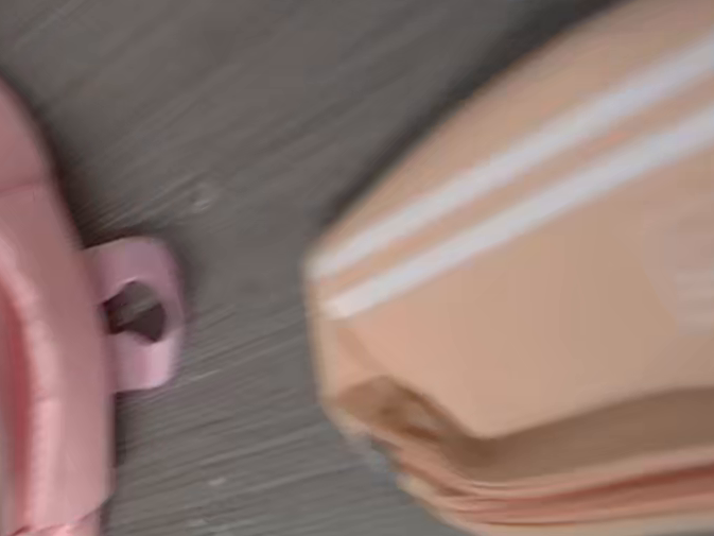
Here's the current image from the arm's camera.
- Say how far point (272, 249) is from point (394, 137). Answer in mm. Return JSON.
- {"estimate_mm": 60}
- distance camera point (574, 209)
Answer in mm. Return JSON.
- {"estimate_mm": 222}
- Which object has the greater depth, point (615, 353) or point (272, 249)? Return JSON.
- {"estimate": "point (272, 249)"}
